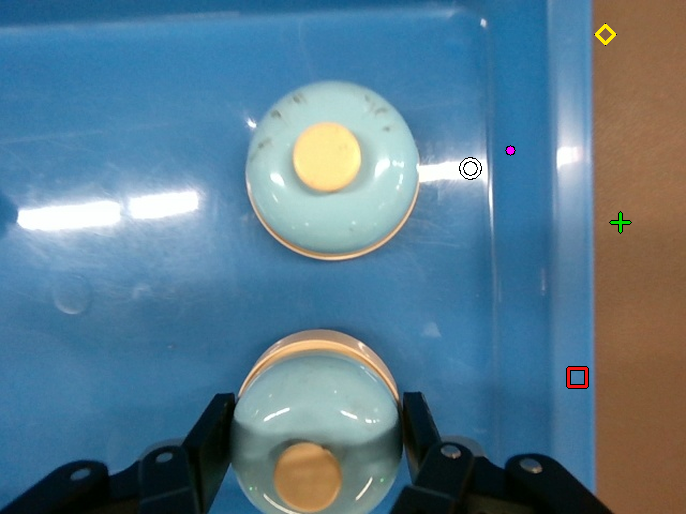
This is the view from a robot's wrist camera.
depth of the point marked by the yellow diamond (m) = 0.160
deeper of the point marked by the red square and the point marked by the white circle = point marked by the white circle
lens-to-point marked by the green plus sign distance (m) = 0.164
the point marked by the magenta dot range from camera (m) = 0.152
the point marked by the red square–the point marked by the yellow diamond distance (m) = 0.131
